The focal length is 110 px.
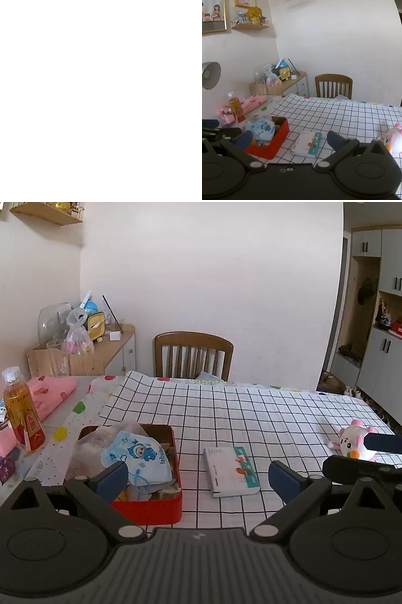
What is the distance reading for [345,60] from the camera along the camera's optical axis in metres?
1.189

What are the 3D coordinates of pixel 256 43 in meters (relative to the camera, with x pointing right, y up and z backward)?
(-0.472, 0.620, -1.061)

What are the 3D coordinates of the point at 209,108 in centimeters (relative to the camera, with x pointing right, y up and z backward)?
(-68.9, -5.9, -64.8)

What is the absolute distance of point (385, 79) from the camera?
1071 mm

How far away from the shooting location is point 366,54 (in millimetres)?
1060

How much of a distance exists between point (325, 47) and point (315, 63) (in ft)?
0.787

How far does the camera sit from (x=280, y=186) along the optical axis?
0.039m

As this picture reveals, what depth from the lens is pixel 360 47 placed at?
3.448ft

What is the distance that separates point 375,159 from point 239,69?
1090 millimetres

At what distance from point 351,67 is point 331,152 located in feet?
3.632

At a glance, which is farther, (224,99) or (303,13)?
(303,13)

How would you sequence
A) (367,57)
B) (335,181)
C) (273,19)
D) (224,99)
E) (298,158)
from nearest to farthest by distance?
1. (335,181)
2. (298,158)
3. (224,99)
4. (367,57)
5. (273,19)

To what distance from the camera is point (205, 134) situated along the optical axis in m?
0.097

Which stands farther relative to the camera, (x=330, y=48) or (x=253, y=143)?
(x=330, y=48)

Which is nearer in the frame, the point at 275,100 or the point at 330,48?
the point at 275,100

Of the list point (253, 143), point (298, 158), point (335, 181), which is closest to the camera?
point (335, 181)

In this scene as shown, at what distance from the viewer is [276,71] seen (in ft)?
3.841

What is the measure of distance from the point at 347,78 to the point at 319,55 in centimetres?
43.1

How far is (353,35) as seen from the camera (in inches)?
40.25

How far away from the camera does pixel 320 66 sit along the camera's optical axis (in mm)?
1332

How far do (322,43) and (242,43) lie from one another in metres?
0.862

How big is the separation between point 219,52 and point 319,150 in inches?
37.86

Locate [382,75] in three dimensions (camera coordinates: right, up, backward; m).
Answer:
(0.948, 0.292, -1.070)
